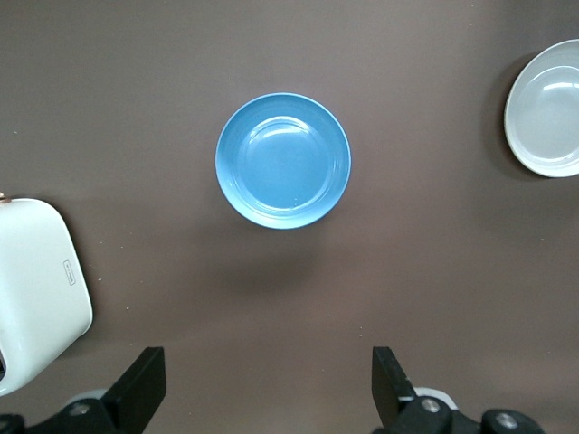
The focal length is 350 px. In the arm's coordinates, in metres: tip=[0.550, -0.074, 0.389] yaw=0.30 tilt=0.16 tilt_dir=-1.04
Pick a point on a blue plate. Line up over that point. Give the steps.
Blue plate: at (282, 155)
Spot straight below the gripper: (276, 200)
Error right in the image ~ 0.012 m
Error up in the image ~ 0.067 m
Image right, in the arm's axes = (cos(yaw), sin(yaw)) = (cos(0.30), sin(0.30)) = (0.955, 0.296)
Image up, in the arm's axes = (-sin(yaw), cos(yaw)) = (-0.296, 0.955)
Move = error right * image right + error up * image up = 0.012 * (0.955, 0.296) + 0.067 * (-0.296, 0.955) = (-0.008, 0.068) m
Target = tip + move = (0.550, -0.074) + (-0.008, 0.068) = (0.542, -0.006) m
Length of the move = sqrt((-0.008)**2 + 0.068**2) = 0.068 m
Lined up before the move (within 0.02 m)? 0.068 >= 0.02, so no
